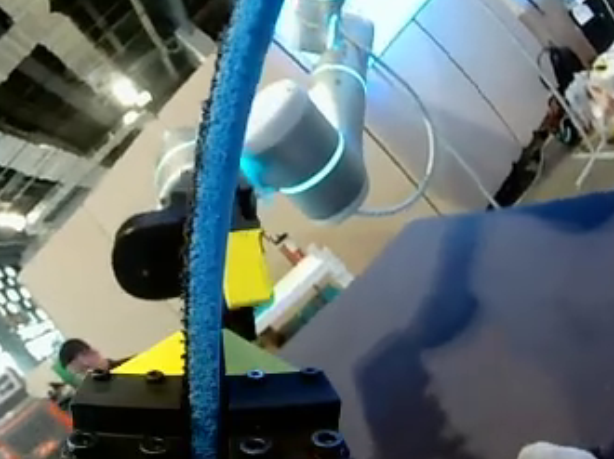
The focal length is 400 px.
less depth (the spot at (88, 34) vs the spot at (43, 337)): The spot at (88, 34).
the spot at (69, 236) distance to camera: 2.2 m.
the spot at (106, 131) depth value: 6.7 m.
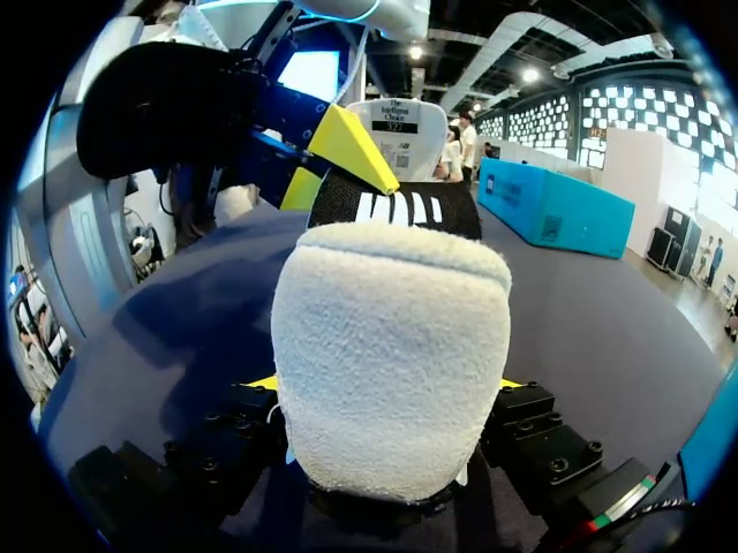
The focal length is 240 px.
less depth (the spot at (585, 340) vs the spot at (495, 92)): The spot at (585, 340).
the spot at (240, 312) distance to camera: 0.2 m.
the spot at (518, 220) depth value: 0.4 m.
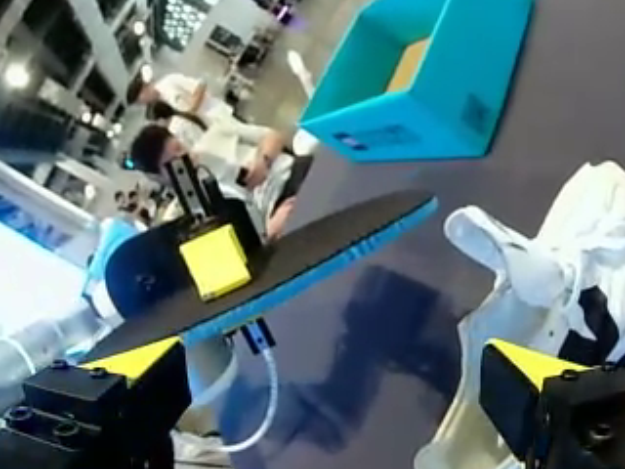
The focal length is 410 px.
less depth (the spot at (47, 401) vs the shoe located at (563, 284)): The spot at (47, 401).
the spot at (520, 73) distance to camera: 0.5 m.
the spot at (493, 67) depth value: 0.5 m.
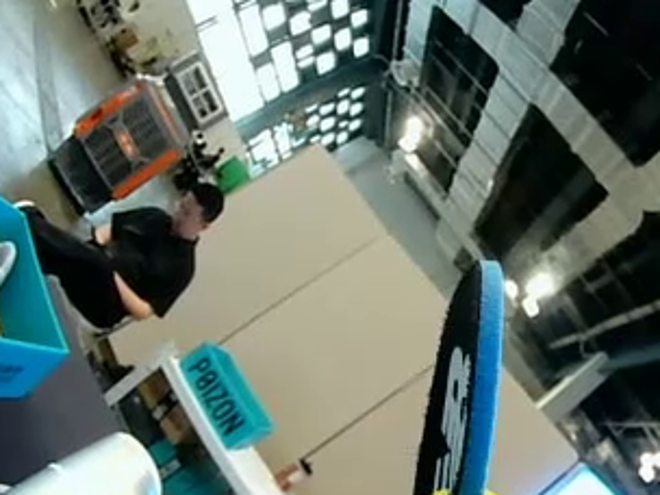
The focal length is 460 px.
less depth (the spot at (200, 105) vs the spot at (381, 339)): The spot at (381, 339).
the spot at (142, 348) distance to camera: 2.3 m.
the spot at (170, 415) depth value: 1.7 m.
